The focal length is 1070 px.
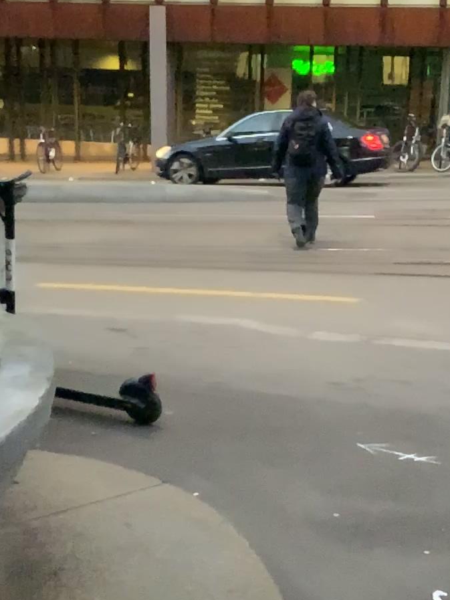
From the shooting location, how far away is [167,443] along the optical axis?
485 cm

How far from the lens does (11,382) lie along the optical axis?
9.47ft

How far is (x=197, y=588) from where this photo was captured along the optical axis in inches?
135

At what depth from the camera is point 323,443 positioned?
4847mm

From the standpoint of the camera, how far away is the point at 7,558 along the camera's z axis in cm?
359
